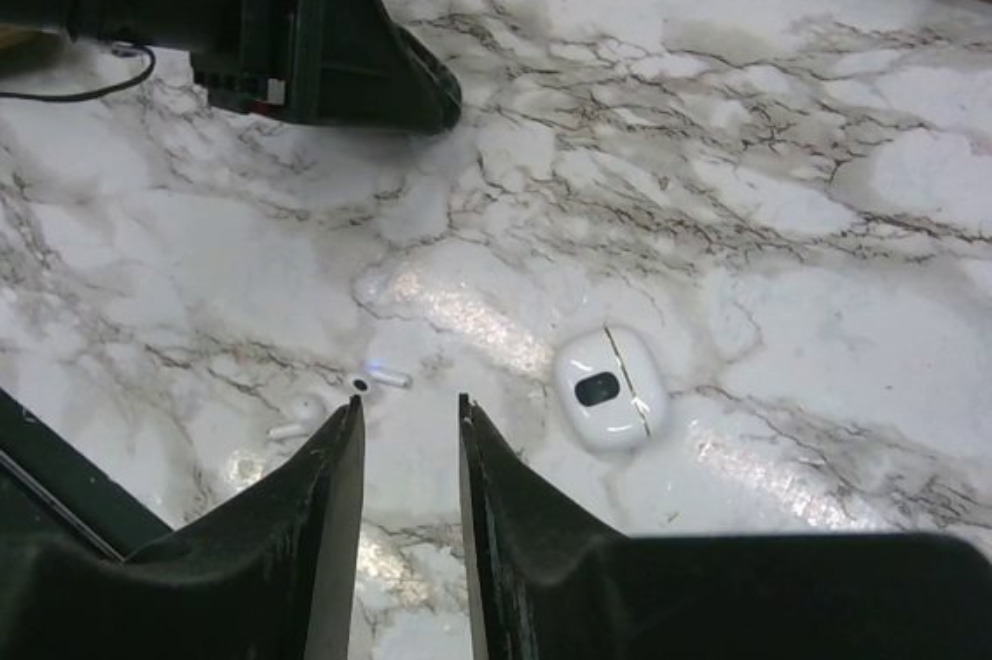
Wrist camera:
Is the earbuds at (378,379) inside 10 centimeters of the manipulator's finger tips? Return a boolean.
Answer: False
